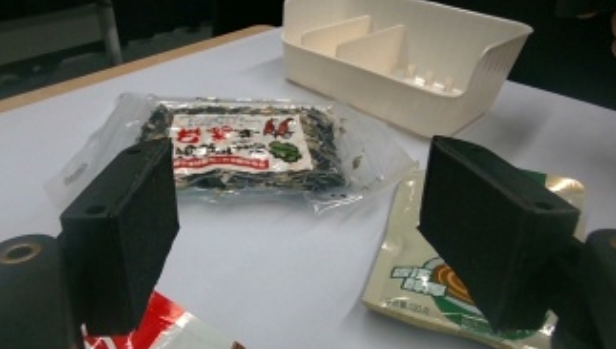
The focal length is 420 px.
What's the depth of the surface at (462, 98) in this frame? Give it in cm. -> Around 37.6 centimeters
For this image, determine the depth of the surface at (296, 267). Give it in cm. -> Around 26.6 centimeters
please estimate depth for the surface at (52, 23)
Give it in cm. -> Around 154.9 centimeters
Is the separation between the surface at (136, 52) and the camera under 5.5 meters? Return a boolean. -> True
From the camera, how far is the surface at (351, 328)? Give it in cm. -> Around 23.3 centimeters
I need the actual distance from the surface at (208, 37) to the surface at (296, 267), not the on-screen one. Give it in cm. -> Around 254.4 centimeters
